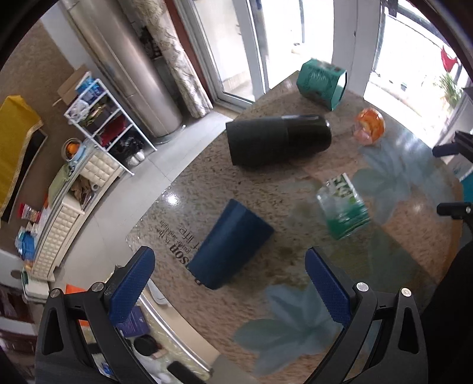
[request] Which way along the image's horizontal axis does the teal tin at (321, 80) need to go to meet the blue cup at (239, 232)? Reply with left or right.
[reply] Left
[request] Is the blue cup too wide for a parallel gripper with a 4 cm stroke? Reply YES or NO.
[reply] YES
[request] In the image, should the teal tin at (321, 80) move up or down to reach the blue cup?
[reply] Down
